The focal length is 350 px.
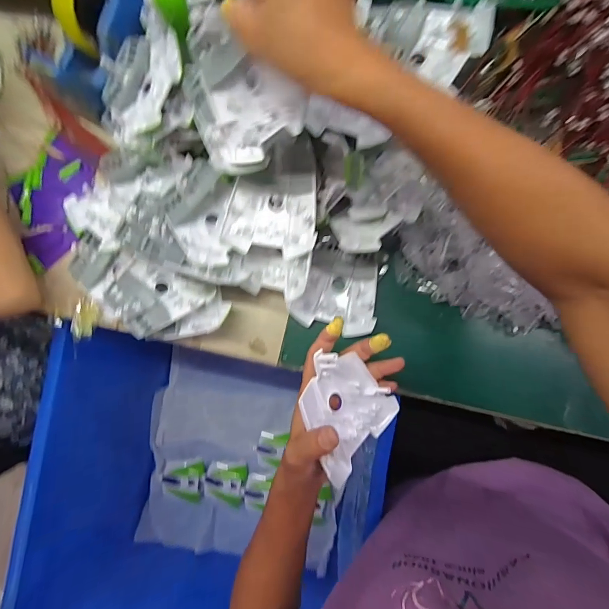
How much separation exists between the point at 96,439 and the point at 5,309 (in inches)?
11.93

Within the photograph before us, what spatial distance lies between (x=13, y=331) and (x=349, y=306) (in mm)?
547

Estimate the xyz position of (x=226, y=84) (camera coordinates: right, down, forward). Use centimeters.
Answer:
(-6.7, -18.8, 30.0)

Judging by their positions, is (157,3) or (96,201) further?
(96,201)

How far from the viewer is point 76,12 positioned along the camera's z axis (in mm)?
379

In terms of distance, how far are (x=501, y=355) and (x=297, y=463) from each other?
11.93 inches

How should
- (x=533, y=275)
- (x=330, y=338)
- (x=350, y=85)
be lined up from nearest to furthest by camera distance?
(x=350, y=85), (x=533, y=275), (x=330, y=338)

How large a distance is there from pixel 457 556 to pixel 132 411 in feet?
1.970

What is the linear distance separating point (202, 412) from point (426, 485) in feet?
1.729

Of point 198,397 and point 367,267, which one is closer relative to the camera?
point 367,267

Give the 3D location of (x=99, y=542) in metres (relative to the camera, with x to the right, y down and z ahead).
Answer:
(-0.356, 0.413, 0.609)

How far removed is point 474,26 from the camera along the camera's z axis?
332mm

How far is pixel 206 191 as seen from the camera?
0.387 metres

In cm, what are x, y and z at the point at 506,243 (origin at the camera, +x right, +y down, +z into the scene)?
(14.1, -4.2, 24.5)

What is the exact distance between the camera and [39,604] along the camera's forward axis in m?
0.495

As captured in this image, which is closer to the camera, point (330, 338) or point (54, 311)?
point (330, 338)

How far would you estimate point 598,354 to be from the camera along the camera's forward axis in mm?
221

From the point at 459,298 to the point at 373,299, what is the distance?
9.7cm

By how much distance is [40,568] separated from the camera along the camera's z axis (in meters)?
0.501

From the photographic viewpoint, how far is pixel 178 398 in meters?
0.813

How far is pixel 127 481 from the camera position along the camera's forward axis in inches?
27.86

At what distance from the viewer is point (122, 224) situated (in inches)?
14.83

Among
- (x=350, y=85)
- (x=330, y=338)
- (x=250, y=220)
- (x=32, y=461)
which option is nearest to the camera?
(x=350, y=85)
